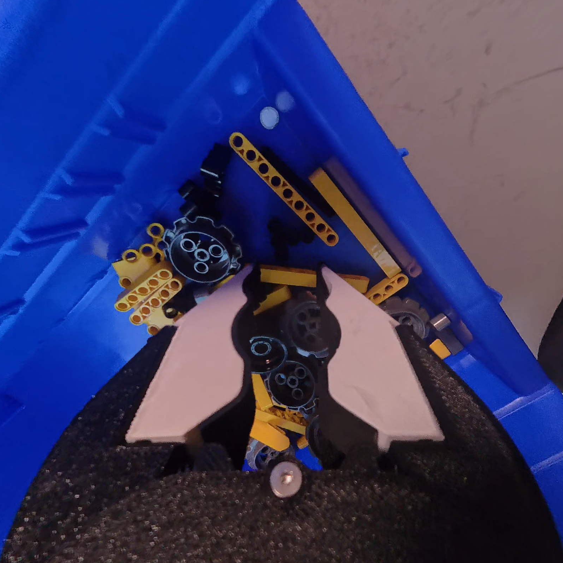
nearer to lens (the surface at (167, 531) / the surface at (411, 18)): The surface at (167, 531).
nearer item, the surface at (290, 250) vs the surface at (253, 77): The surface at (253, 77).
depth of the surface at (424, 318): 16.1 cm.
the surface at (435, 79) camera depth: 13.4 cm.
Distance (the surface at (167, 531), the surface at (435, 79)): 18.3 cm.
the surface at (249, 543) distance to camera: 4.2 cm.
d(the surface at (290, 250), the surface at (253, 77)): 8.0 cm.
